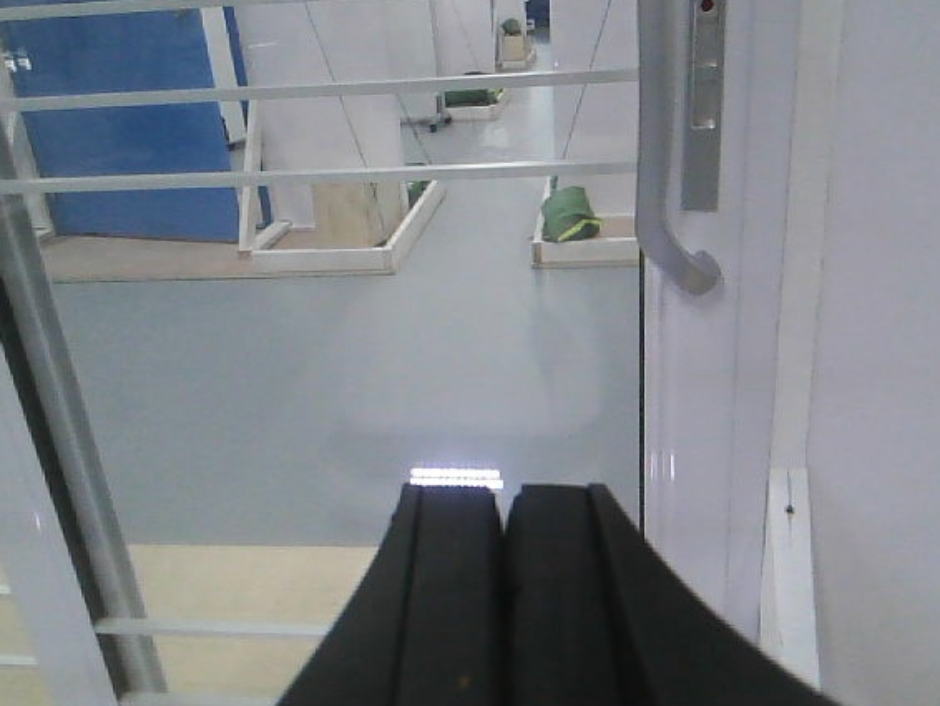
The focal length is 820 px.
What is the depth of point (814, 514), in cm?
73.7
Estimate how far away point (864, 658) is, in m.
0.79
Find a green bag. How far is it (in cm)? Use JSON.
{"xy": [565, 210], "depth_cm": 66.8}
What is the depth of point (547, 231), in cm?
67.7
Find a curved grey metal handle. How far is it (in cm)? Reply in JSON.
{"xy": [695, 273], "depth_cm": 63.5}
